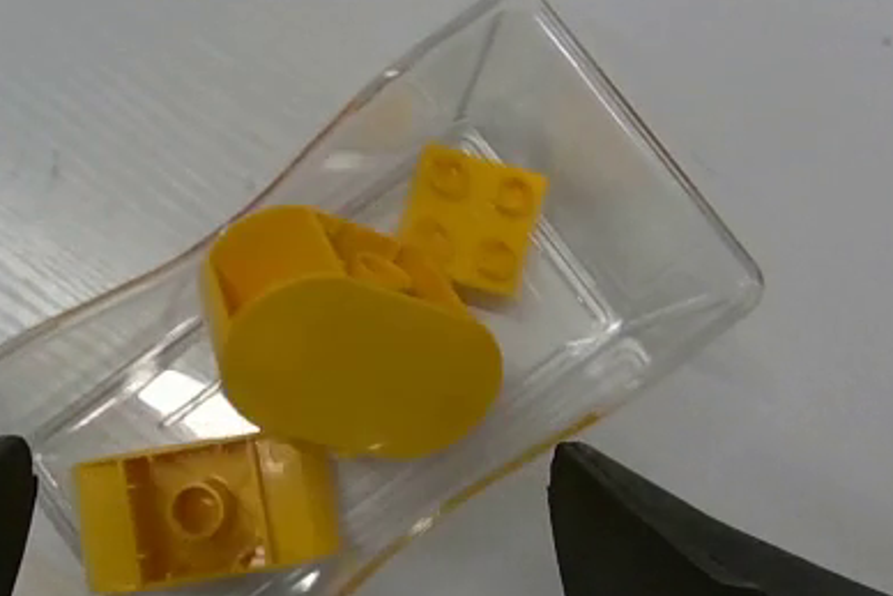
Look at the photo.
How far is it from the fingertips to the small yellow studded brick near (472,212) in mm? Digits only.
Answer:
94
